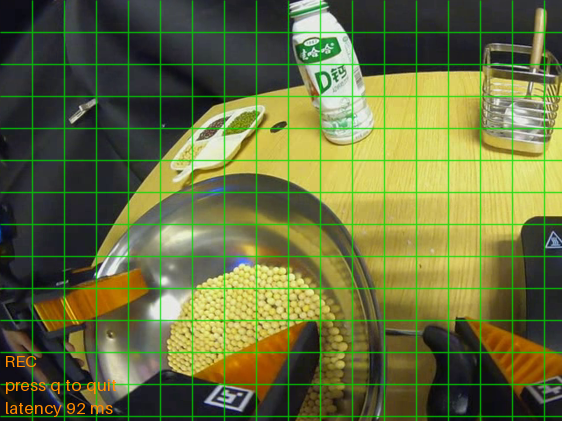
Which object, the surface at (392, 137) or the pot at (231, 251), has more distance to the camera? The surface at (392, 137)
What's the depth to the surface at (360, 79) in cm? About 28.1 centimeters
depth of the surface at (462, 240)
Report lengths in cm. About 18.6 centimeters
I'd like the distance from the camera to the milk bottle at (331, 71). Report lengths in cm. About 26.1 centimeters
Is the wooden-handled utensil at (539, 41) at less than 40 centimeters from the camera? Yes
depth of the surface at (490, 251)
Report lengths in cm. About 16.8 centimeters
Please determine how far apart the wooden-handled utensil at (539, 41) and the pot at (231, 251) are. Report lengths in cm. About 40.8 centimeters
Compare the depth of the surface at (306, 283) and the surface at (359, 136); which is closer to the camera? The surface at (306, 283)
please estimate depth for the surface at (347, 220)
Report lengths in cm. About 25.6 centimeters
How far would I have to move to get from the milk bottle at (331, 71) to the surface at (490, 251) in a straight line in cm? About 24.9 centimeters
